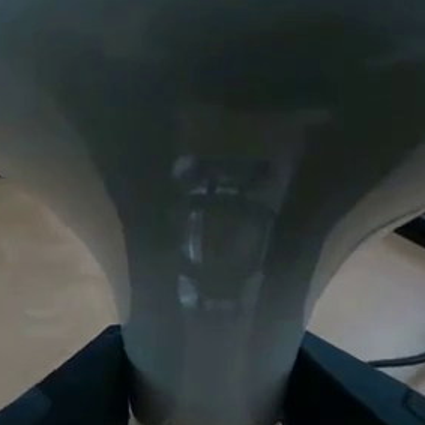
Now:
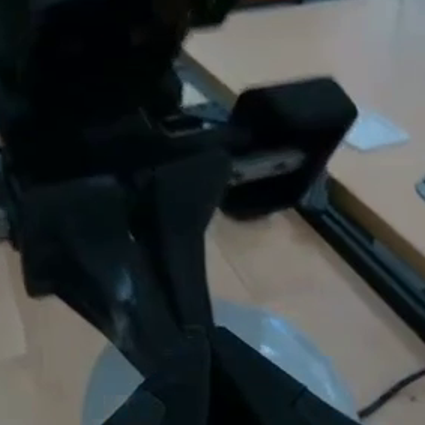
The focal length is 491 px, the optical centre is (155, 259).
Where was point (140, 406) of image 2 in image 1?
on the gripper
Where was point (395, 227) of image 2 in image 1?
hidden
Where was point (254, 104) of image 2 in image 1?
moved
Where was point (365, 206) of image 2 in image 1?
hidden
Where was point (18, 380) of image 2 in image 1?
out of view
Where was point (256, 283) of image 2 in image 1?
hidden
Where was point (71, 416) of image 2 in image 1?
[3, 393]
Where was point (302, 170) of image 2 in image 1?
moved
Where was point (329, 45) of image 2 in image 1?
hidden
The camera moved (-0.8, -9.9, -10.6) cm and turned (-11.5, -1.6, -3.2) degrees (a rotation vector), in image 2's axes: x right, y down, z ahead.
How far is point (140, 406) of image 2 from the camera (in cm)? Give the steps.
In image 1: it moves with the camera, so can't triangulate
Estimated depth ≈ 6.9 cm
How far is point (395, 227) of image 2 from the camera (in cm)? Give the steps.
In image 1: hidden, so can't triangulate
Estimated depth ≈ 48.7 cm
